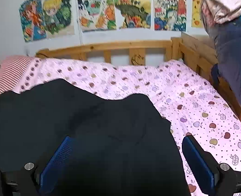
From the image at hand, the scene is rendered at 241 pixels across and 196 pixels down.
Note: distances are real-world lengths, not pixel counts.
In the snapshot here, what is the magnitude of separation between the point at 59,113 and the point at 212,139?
303 millimetres

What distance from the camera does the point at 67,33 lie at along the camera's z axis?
95.9 centimetres

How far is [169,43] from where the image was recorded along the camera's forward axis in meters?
0.935

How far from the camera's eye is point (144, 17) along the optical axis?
89.3cm

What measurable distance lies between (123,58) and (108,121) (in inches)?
34.19

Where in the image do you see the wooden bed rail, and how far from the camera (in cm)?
(115, 47), 97.2 cm

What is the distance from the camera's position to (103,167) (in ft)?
0.546

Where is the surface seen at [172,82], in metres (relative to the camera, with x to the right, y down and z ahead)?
(0.176, -0.053, 0.461)

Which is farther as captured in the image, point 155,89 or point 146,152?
point 155,89

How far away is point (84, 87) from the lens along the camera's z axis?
19.60 inches

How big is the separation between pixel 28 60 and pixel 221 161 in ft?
2.447

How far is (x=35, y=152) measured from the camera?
0.146m

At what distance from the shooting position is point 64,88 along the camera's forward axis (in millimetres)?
283

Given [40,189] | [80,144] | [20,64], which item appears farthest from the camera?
[20,64]

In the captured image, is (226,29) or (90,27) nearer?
(226,29)

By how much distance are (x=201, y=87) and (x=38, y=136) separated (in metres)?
0.458

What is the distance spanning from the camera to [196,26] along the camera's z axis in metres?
0.893

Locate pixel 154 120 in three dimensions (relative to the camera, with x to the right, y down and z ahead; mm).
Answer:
(61, 41, 251)
